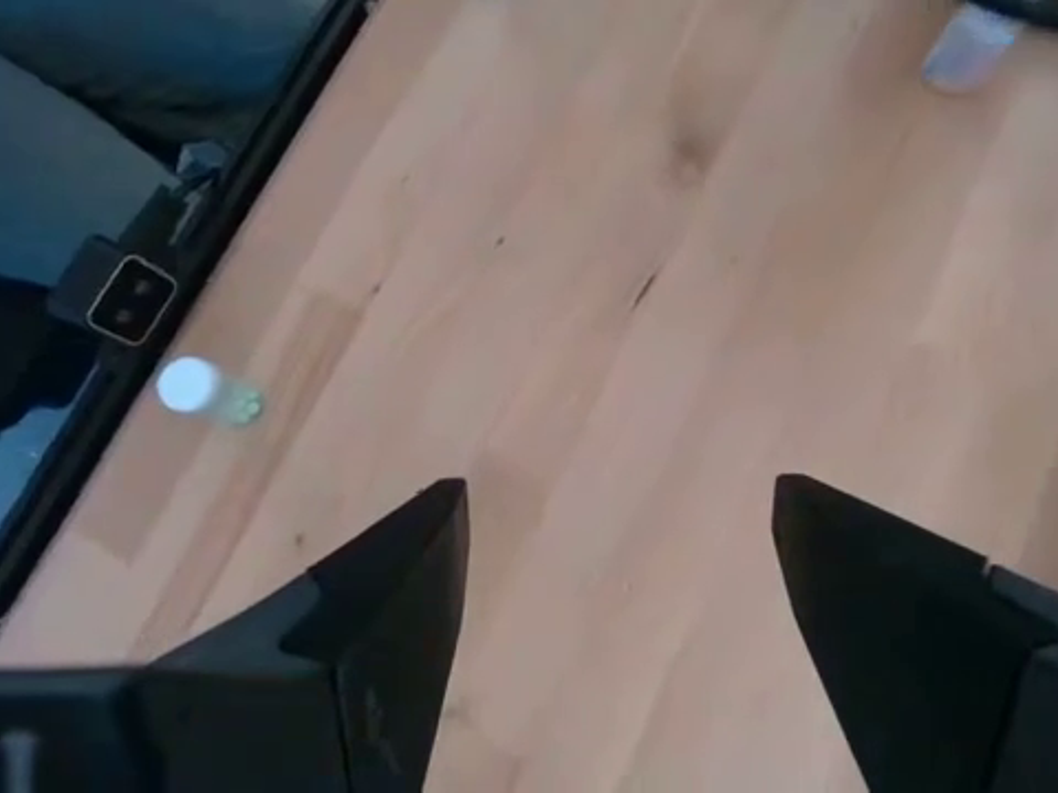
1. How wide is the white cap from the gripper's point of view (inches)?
The white cap is approximately 1.2 inches in width.
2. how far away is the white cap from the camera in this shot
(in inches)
The scene depth at the white cap is 13.6 inches.
